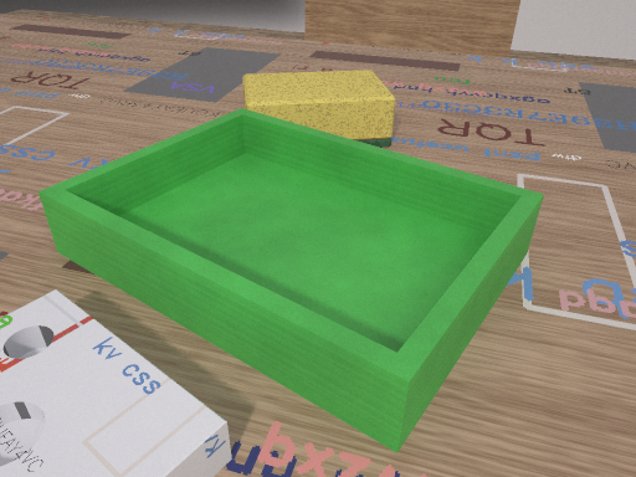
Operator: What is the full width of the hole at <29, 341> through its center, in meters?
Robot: 0.016
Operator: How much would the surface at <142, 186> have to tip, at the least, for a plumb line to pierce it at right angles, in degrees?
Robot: 90
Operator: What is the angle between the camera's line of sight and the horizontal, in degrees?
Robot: 34
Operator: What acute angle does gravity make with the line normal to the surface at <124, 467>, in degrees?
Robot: 0
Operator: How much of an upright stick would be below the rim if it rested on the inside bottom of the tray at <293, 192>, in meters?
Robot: 0.026
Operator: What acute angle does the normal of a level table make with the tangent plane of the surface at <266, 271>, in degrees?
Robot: 90
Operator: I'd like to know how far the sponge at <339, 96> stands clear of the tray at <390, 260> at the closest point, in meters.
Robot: 0.005
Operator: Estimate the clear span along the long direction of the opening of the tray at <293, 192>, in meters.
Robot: 0.175
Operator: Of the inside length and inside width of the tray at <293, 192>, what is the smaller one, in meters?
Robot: 0.123
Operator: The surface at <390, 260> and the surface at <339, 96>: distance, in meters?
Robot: 0.152
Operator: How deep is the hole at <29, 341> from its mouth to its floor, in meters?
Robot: 0.011
